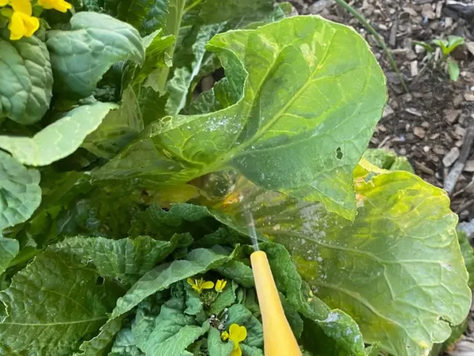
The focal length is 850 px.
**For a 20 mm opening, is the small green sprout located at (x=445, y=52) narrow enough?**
no

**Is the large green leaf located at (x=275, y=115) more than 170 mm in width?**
no

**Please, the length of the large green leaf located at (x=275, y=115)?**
~215 mm

